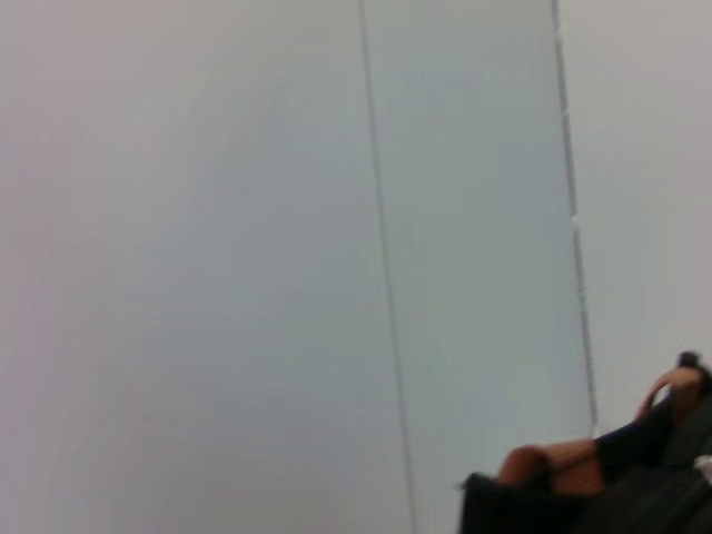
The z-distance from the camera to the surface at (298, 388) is 50.8 cm.
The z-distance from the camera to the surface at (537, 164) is 80.6 cm.
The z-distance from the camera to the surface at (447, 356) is 65.1 cm.
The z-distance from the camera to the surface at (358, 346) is 55.8 cm.
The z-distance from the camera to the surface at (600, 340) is 86.8 cm.
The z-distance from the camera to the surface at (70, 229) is 39.0 cm.
